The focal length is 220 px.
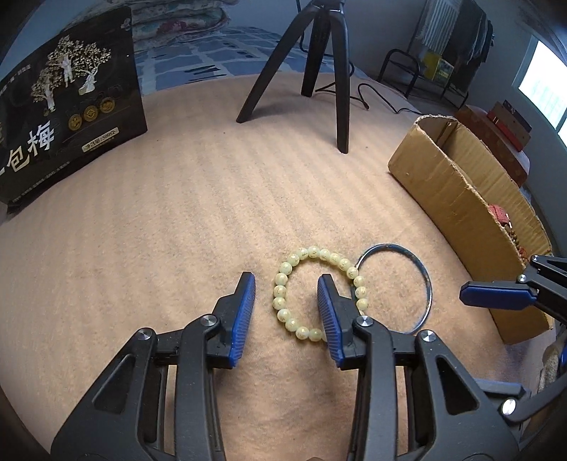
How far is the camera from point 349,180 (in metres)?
0.191

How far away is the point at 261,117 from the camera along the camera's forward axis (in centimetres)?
23.1

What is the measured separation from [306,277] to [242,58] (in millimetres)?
534

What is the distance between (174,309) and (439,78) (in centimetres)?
240.2

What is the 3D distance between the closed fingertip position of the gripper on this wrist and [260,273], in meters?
0.015

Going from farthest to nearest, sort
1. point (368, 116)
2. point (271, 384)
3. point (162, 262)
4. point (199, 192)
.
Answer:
point (368, 116)
point (199, 192)
point (162, 262)
point (271, 384)

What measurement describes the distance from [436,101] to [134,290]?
2.768 metres

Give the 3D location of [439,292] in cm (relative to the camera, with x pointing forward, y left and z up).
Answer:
(13.8, -12.6, -5.6)

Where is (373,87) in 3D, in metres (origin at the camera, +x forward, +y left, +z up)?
(0.382, -0.196, 0.300)

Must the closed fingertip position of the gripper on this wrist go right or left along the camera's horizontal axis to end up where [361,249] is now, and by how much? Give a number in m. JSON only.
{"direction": "right", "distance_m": 0.057}

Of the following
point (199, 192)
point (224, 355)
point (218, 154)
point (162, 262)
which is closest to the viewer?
point (224, 355)

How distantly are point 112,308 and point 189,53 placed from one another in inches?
26.35

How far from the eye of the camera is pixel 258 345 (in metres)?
0.107

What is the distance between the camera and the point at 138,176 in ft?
0.518

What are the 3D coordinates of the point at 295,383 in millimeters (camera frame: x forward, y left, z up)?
(97, -6, -88)

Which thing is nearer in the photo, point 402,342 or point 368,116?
point 402,342

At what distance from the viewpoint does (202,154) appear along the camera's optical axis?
0.182 metres

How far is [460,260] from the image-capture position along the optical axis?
0.159 m

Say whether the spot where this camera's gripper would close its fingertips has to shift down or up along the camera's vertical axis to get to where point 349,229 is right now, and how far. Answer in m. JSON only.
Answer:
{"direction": "up", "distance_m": 0.030}

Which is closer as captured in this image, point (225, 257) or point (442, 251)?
point (225, 257)

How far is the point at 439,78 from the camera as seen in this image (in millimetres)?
1299

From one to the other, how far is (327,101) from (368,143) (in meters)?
0.105

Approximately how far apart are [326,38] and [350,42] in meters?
1.732

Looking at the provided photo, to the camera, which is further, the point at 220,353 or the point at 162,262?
the point at 162,262

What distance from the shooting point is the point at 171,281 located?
11.8 centimetres

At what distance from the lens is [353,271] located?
0.134 meters

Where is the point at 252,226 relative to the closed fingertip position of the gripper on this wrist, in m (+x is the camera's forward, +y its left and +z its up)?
(0.018, 0.022, 0.033)
